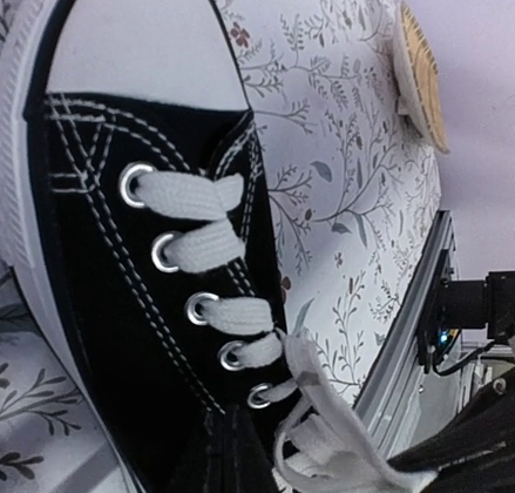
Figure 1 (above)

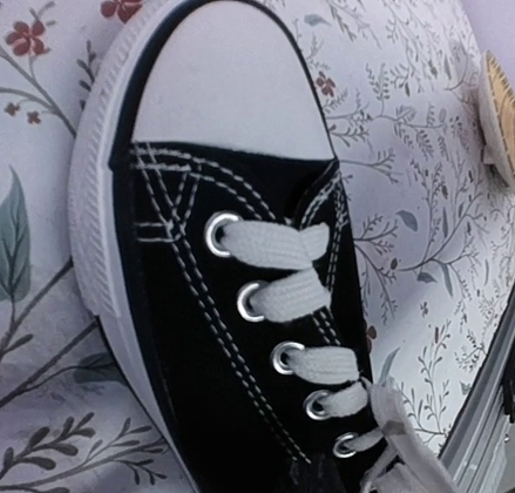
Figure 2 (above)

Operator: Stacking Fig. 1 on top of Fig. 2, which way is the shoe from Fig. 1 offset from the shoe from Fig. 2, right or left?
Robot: left
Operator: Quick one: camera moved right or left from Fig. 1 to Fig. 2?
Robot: left
